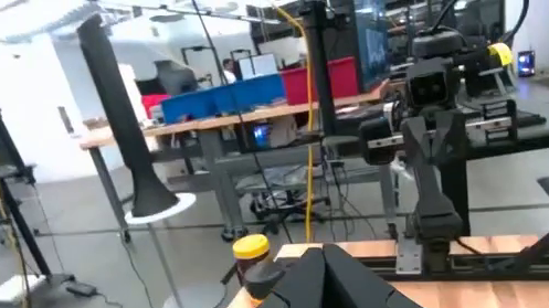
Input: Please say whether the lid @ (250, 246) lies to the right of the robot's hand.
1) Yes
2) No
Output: 2
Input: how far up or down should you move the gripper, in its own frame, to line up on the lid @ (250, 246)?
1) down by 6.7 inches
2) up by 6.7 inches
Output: 1
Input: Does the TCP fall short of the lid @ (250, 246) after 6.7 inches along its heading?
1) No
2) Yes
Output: 2
